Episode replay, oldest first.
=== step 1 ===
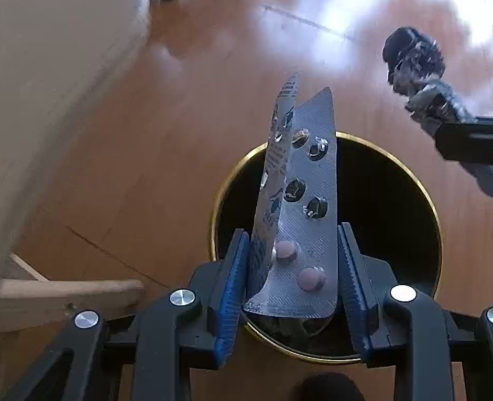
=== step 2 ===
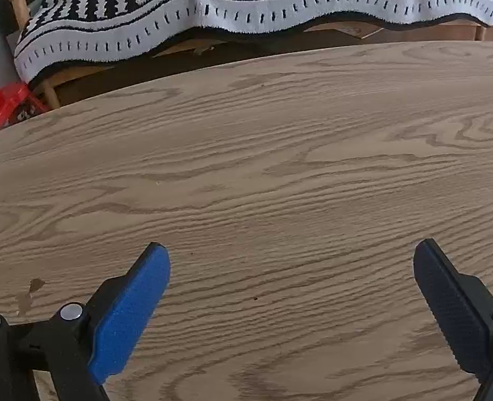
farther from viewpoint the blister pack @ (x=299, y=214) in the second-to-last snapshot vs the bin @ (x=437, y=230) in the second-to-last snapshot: the bin
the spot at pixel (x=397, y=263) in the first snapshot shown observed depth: 383 mm
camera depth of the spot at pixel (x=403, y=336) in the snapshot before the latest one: 69 mm
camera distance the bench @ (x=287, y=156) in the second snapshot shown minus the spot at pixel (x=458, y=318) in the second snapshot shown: 218 mm
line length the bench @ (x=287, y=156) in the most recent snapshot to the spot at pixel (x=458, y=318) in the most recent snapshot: 232 mm
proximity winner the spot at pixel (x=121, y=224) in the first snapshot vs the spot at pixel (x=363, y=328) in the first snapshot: the spot at pixel (x=363, y=328) in the first snapshot
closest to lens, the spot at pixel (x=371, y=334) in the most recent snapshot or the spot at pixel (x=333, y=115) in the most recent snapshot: the spot at pixel (x=371, y=334) in the most recent snapshot
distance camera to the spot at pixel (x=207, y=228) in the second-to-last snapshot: 559 mm
